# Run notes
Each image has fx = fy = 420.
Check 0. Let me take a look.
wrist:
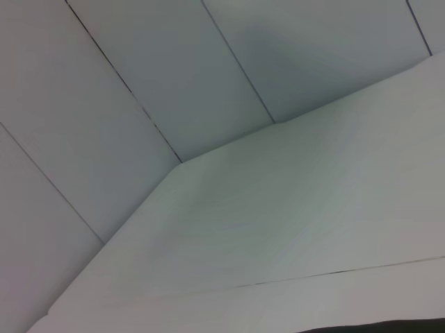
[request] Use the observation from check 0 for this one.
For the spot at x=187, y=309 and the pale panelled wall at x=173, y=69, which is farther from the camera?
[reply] the pale panelled wall at x=173, y=69
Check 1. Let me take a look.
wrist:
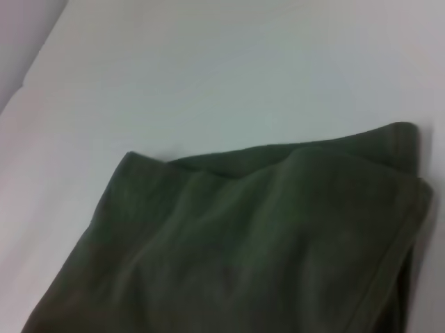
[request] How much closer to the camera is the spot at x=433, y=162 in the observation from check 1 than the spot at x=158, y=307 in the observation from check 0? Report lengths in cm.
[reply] 42.6 cm
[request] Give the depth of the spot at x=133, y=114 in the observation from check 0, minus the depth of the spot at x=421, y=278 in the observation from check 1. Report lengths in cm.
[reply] 106.8 cm
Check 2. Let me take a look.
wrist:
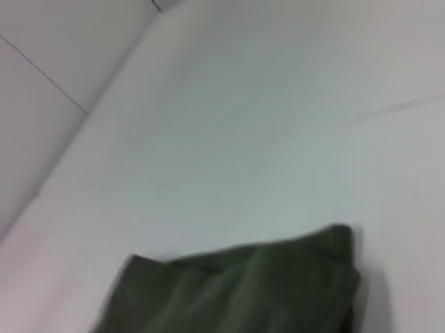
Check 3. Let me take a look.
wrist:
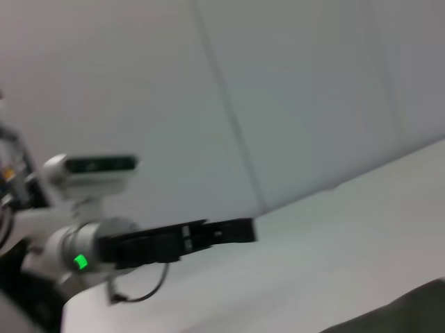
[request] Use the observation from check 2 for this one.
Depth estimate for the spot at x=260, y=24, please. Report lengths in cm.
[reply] about 67.8 cm
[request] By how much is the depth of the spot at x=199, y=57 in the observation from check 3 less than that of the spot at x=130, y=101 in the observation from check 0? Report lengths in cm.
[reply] 41.2 cm
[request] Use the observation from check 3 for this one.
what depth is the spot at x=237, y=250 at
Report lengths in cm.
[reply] about 76.7 cm
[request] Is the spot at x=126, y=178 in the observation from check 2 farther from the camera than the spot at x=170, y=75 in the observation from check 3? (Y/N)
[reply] N
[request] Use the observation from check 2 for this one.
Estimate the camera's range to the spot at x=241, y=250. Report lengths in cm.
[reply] about 37.1 cm
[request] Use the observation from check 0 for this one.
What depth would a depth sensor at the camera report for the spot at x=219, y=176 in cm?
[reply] about 101.8 cm
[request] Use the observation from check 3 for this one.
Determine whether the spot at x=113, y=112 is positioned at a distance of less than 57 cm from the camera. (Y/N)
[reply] N
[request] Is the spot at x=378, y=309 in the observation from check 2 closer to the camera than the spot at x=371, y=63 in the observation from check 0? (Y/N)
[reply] Y
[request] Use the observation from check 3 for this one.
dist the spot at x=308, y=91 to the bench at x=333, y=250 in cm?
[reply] about 41.0 cm
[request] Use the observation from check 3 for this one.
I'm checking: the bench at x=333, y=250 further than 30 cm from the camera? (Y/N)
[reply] Y
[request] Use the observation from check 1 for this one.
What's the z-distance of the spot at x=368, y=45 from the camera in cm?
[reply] about 30.1 cm
